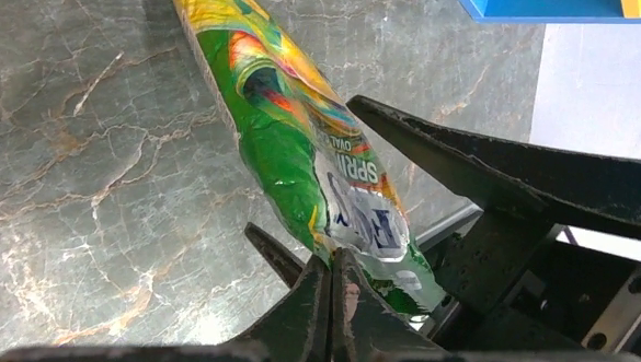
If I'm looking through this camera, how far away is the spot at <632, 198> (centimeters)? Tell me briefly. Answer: Its depth is about 12.6 cm.
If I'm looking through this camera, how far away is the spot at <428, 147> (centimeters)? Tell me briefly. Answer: Its depth is about 17.6 cm.
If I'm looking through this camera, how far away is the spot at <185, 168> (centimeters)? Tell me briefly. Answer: Its depth is about 24.4 cm.
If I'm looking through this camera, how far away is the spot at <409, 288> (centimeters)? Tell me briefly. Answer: Its depth is about 17.6 cm.
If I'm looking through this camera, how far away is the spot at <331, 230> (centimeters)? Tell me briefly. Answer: Its depth is about 14.2 cm.
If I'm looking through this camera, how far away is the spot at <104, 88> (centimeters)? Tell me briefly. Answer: Its depth is about 20.6 cm.
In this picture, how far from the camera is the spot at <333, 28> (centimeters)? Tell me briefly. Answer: Maybe 30.9 cm.
